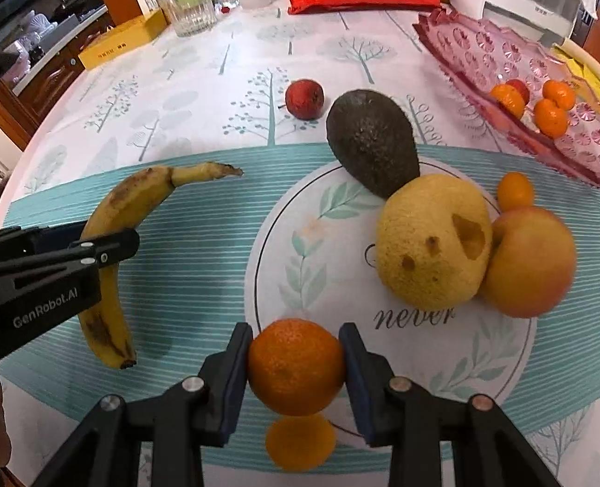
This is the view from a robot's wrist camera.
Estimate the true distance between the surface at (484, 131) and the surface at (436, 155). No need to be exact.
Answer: approx. 0.08 meters
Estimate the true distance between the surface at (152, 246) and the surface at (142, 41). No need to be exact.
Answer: approx. 0.48 meters
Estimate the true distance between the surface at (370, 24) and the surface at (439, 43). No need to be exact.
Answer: approx. 0.17 meters
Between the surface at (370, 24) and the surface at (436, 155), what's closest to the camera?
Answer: the surface at (436, 155)
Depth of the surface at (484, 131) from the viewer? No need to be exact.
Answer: approx. 0.22 meters
